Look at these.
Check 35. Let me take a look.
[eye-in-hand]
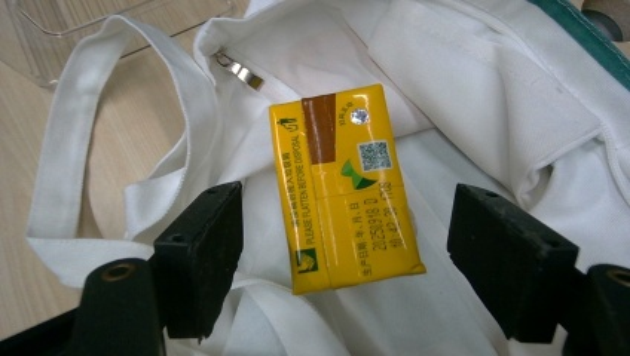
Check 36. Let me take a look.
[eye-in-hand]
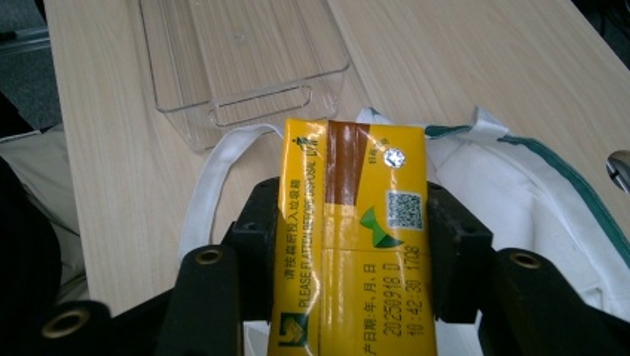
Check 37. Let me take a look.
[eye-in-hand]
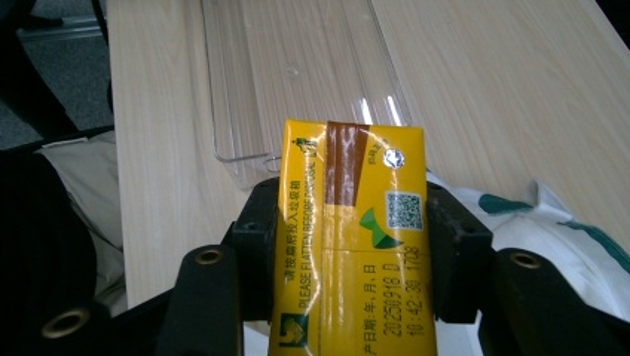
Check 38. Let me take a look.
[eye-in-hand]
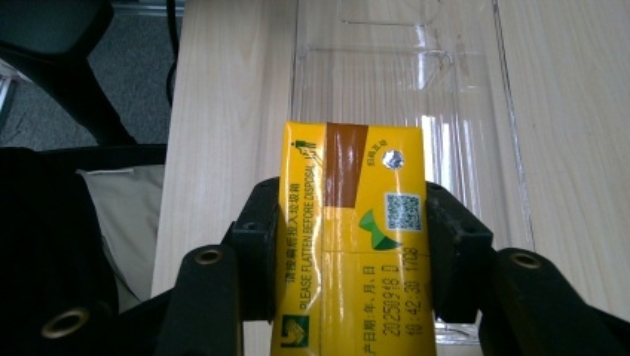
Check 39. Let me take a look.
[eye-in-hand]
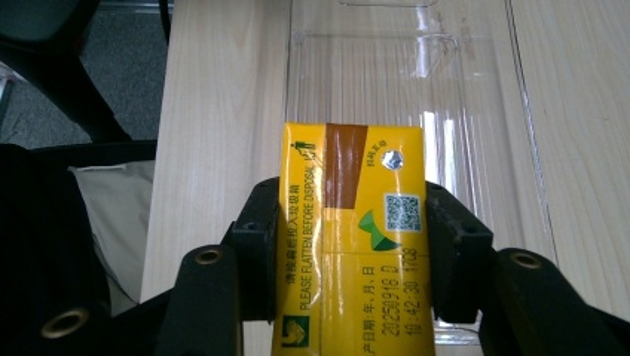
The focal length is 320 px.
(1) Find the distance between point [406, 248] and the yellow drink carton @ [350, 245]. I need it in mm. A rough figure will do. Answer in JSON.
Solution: {"result_mm": 13}
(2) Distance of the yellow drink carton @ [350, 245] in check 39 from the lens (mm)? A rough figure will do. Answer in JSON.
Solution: {"result_mm": 74}
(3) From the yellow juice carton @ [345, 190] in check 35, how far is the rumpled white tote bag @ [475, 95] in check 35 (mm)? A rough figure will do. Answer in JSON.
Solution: {"result_mm": 138}
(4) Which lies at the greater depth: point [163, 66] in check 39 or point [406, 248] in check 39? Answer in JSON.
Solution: {"result": "point [163, 66] in check 39"}
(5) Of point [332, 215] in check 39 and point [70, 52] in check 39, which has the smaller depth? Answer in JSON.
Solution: {"result": "point [332, 215] in check 39"}
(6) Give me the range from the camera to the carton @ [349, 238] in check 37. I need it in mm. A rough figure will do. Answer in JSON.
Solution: {"result_mm": 76}
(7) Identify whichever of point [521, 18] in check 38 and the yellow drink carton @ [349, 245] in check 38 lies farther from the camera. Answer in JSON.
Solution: {"result": "point [521, 18] in check 38"}
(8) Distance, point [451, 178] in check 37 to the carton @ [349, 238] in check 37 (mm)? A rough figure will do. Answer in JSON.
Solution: {"result_mm": 278}
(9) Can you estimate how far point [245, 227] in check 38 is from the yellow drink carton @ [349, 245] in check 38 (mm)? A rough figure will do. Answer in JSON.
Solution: {"result_mm": 24}
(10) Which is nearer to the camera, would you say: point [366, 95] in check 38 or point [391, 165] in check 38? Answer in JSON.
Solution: {"result": "point [391, 165] in check 38"}
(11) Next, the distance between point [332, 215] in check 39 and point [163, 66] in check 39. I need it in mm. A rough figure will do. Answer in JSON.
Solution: {"result_mm": 1144}
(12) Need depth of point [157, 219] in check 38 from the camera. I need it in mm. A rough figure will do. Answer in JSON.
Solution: {"result_mm": 356}
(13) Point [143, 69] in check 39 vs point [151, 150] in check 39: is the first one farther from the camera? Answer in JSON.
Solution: {"result": true}
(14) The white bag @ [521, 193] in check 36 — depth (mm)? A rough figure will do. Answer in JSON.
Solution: {"result_mm": 265}
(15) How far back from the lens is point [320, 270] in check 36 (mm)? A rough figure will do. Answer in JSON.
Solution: {"result_mm": 72}
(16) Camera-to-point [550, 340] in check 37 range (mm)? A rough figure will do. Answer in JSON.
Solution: {"result_mm": 46}
